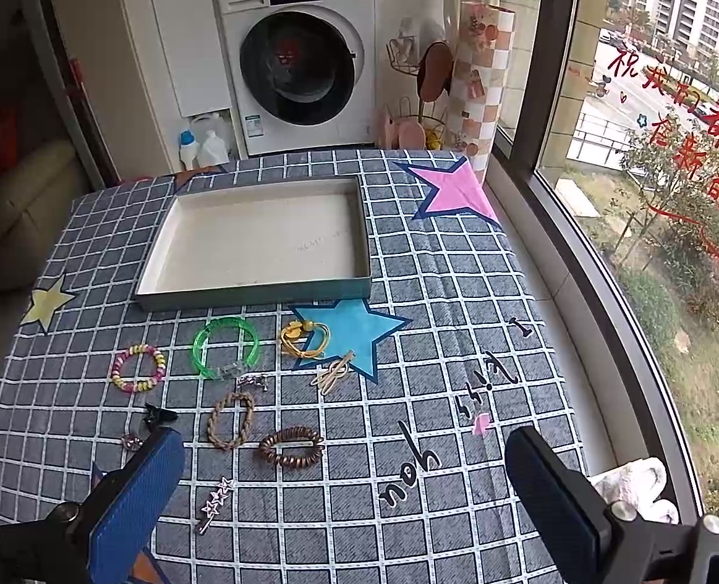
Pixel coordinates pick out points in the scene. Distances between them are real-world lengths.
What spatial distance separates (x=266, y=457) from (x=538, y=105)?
1.31 m

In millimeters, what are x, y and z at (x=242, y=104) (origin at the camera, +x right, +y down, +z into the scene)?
(-486, -809, 1425)

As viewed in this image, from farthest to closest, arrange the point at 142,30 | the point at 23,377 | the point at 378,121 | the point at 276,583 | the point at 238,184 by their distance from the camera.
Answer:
the point at 378,121 → the point at 142,30 → the point at 238,184 → the point at 23,377 → the point at 276,583

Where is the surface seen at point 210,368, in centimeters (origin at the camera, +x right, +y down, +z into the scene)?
(-16.0, 8.1, 38.1)

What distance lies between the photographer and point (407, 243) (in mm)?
497

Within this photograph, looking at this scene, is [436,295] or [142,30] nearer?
[436,295]

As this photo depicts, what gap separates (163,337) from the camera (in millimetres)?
408

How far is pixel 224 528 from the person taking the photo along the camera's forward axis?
0.28 m

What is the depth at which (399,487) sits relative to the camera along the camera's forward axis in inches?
12.05

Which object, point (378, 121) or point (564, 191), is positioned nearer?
point (564, 191)

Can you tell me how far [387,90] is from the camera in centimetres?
147.0

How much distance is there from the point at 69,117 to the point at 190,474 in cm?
143.3

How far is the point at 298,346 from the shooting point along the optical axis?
402 mm

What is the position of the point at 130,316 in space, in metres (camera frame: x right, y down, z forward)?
(-0.295, 0.027, 0.427)

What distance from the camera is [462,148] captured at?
120.4 cm

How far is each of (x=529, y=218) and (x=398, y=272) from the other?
1016 mm

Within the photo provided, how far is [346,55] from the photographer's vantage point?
3.719 feet

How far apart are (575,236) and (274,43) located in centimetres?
124.9

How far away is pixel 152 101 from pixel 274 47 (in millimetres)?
487

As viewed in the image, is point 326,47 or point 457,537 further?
point 326,47

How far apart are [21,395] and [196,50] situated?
1426 mm

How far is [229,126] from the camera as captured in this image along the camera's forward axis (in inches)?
60.05

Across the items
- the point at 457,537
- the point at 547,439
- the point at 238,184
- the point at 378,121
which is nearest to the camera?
the point at 457,537
